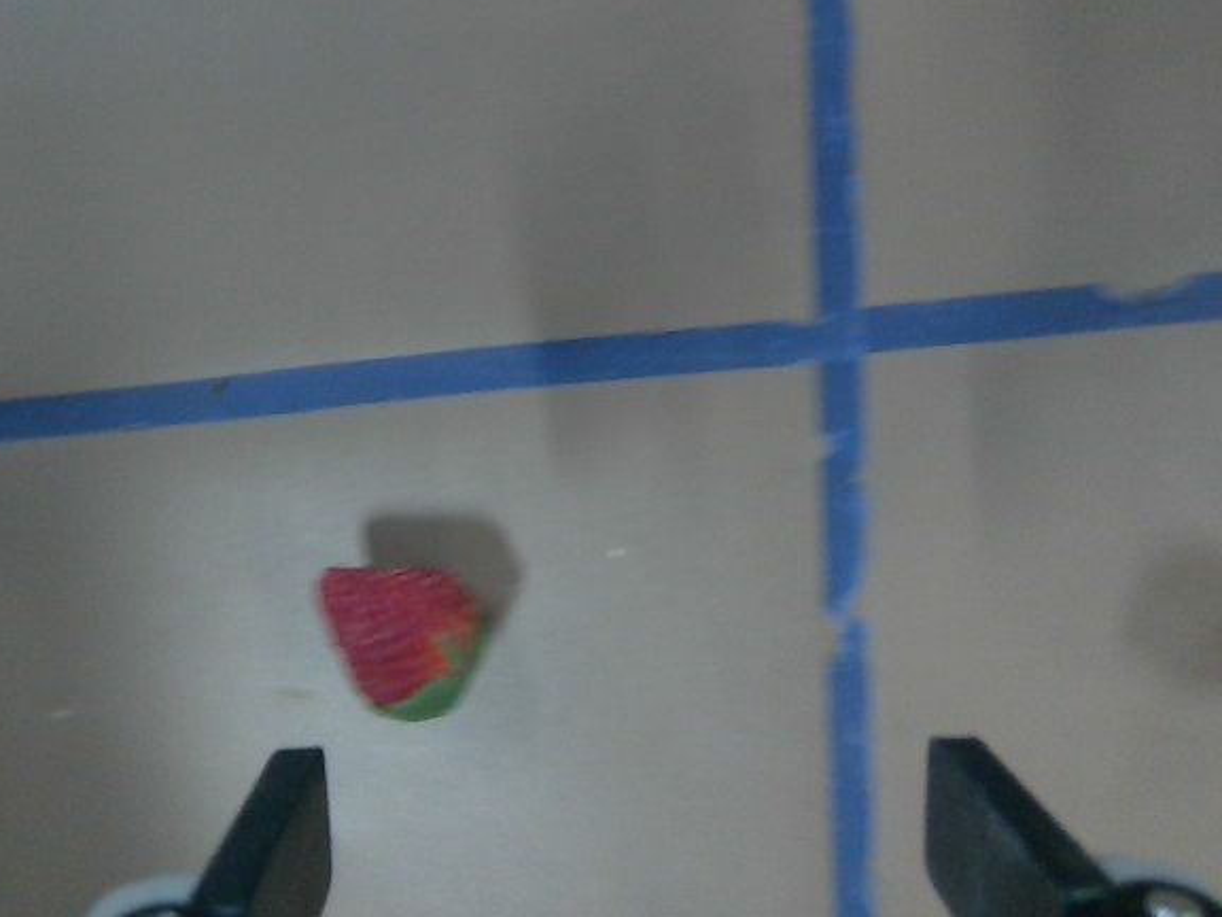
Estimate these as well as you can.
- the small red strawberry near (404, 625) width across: 3.1cm
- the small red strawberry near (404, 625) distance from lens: 21.3cm
